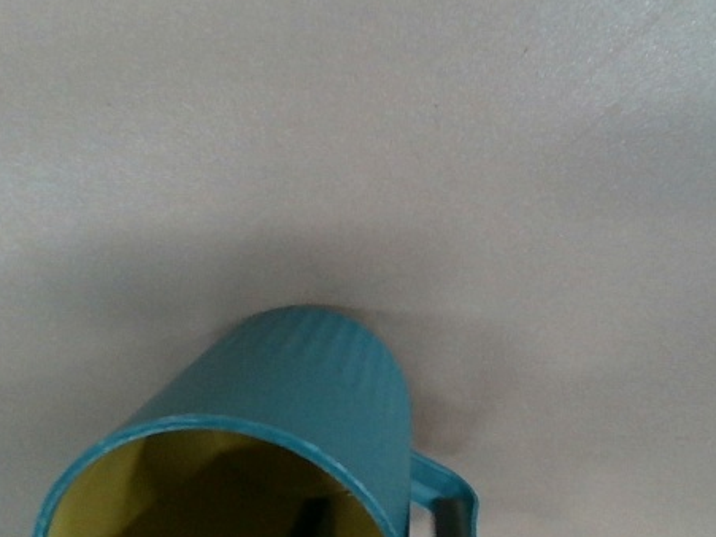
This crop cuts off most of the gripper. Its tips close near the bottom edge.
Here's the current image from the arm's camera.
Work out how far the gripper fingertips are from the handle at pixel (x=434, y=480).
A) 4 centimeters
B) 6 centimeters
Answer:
A) 4 centimeters
